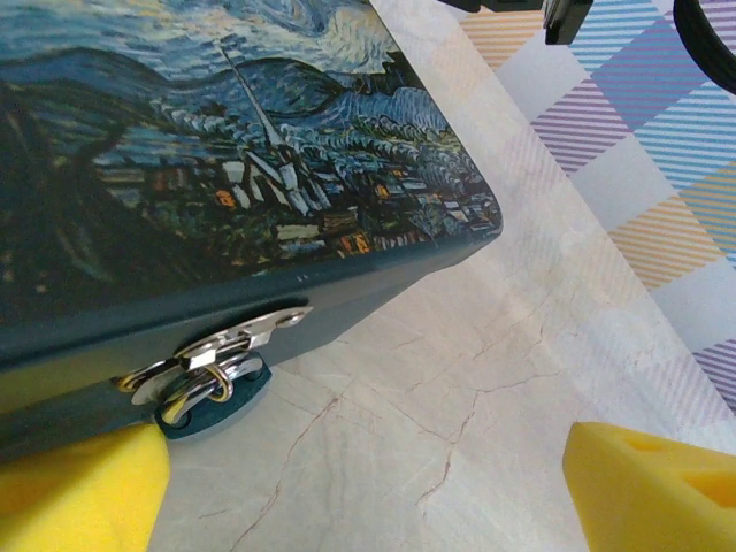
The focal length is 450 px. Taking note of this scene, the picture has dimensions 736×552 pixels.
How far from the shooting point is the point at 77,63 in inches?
2.72

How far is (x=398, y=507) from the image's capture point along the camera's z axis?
0.479 ft

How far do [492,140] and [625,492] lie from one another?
381 mm

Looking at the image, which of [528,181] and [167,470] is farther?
[528,181]

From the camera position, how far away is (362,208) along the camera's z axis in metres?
0.090

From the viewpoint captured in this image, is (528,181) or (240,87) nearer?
(240,87)

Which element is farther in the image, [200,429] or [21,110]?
[200,429]

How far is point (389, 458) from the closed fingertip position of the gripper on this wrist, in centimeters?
6.7

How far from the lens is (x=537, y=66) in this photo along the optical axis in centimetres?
58.2

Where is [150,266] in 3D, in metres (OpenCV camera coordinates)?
(-0.029, -0.002, 0.061)

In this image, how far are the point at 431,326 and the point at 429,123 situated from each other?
11.0 cm

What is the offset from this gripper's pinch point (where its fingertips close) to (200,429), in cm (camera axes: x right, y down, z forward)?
(-4.3, 0.5, 2.5)

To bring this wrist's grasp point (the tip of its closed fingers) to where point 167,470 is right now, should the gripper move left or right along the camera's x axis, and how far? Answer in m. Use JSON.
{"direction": "left", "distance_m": 0.042}

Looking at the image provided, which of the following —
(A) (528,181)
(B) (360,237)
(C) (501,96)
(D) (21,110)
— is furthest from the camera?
(C) (501,96)

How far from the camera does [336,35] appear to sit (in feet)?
0.378

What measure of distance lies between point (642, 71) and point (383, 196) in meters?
0.575

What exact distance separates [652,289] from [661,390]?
0.767 ft

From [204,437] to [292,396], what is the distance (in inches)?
1.24

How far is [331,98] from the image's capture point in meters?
0.102

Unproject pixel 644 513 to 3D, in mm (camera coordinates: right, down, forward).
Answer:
(44, 36, 69)

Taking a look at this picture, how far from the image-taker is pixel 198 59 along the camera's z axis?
0.276ft

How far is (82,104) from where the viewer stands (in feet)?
0.218

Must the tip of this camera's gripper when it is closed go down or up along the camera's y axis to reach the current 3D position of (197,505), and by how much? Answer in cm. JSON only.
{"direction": "down", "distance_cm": 2.0}

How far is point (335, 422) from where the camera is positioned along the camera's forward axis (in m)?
0.147

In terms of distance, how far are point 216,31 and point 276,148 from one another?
29 mm

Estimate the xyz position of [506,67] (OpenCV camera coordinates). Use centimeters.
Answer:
(19.6, -28.3, 60.4)

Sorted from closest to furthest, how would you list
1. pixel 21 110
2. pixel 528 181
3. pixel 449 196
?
pixel 21 110 → pixel 449 196 → pixel 528 181
